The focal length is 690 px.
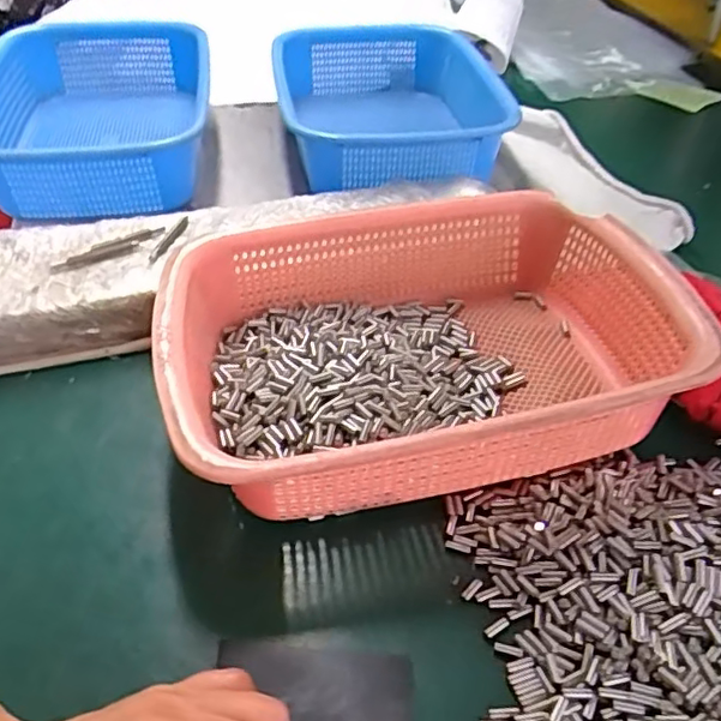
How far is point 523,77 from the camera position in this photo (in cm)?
87.7

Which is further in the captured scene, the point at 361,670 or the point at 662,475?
the point at 662,475

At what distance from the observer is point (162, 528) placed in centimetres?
36.6

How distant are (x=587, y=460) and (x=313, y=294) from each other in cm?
21.7

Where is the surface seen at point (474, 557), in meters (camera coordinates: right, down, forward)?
(0.059, 0.103, 0.353)

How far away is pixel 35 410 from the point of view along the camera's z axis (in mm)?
429

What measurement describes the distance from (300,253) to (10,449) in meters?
0.219

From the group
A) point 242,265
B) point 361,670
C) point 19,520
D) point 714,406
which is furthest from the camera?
point 242,265

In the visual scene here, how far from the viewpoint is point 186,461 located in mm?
311

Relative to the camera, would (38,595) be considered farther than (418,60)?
No

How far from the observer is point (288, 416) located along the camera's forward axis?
38.3 centimetres

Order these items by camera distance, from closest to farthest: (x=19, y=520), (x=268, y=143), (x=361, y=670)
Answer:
(x=361, y=670) → (x=19, y=520) → (x=268, y=143)

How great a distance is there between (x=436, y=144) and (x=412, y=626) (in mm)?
407

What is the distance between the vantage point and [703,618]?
1.023 ft

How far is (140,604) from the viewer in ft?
1.092

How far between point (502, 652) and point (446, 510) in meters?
0.082

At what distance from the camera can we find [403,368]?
42.2cm

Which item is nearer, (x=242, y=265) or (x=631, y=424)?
(x=631, y=424)

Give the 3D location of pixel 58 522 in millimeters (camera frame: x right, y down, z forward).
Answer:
(-163, 87, 367)

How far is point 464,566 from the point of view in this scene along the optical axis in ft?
1.151

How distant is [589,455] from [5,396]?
36.4 cm

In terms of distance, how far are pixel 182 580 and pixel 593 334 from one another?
12.03 inches

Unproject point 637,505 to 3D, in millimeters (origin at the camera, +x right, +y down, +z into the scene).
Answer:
(146, 77, 359)
